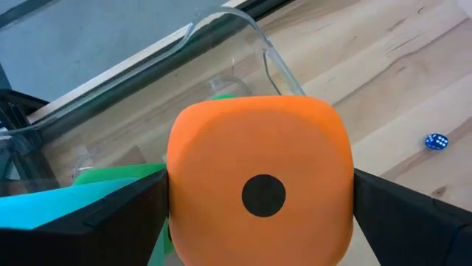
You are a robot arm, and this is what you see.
1. The die at pixel (436,141): left or right of the hand?
Right
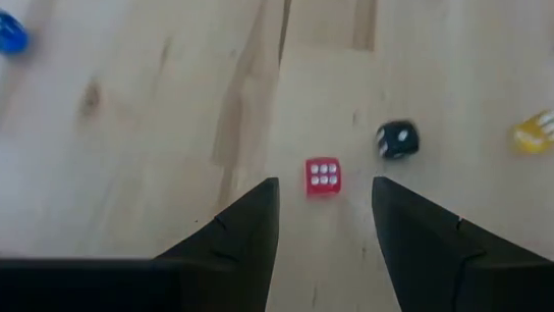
2. The tiny yellow die at pixel (541,132): left or right of the hand?
Right
